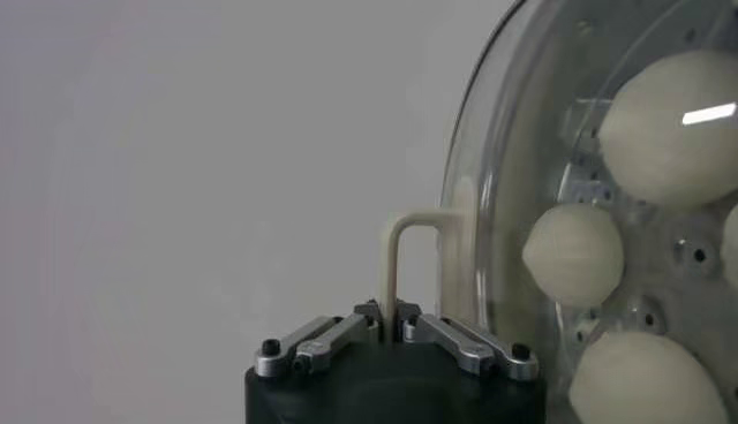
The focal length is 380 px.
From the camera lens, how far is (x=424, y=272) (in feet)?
1.720

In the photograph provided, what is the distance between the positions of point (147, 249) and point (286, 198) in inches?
7.99

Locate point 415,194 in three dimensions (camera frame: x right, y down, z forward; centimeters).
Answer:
(6.2, -2.7, 52.5)

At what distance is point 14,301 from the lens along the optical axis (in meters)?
0.515

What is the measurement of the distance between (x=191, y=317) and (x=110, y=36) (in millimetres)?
390

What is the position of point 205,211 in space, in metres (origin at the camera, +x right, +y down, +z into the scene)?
(-0.228, -0.003, 0.522)

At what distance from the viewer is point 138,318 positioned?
519 millimetres

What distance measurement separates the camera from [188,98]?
0.505m

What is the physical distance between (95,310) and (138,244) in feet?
0.363

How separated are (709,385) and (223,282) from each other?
0.502m

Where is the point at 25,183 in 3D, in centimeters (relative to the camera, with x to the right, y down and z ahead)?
(-47.0, -4.1, 51.1)

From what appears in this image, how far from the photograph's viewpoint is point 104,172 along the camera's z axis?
19.88 inches

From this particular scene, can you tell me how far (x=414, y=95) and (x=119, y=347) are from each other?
1.761ft

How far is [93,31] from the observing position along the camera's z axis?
49.3cm

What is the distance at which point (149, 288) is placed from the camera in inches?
20.43

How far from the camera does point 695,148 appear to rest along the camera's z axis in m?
0.174

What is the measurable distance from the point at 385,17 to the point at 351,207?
0.261 metres

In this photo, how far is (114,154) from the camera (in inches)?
19.82
